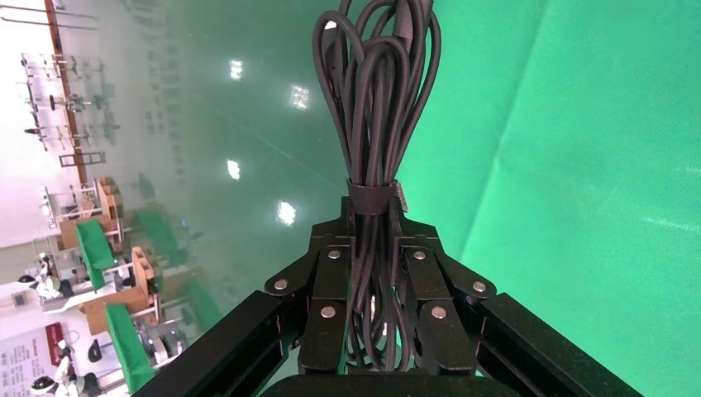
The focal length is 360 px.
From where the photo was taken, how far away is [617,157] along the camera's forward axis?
0.24m

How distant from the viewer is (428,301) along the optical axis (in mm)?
98

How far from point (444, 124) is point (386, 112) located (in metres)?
0.21

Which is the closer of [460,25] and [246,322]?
[246,322]

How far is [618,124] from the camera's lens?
237 millimetres

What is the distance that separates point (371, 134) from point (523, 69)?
0.20 metres

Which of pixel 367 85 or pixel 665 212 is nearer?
pixel 367 85

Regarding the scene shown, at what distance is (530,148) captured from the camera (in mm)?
282

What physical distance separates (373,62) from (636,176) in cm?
21.4

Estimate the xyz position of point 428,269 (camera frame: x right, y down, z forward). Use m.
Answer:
(0.025, 0.021, 0.114)

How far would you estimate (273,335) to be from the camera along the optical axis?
3.90 inches

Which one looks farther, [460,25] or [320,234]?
[460,25]

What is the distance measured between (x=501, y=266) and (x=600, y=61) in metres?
0.18

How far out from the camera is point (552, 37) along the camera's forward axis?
0.26m

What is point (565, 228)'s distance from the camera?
0.905 ft

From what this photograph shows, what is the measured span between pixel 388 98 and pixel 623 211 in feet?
0.69

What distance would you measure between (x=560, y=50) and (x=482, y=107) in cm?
6.8

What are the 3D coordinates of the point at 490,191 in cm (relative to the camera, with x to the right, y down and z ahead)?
(12.2, -1.0, 31.5)

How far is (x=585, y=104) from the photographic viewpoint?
0.25 metres

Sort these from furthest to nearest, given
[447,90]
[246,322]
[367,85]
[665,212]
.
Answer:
[447,90], [665,212], [367,85], [246,322]

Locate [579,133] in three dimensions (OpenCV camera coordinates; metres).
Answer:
(0.163, -0.049, 0.255)

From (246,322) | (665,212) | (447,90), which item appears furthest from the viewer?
(447,90)

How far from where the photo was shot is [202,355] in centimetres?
8.2
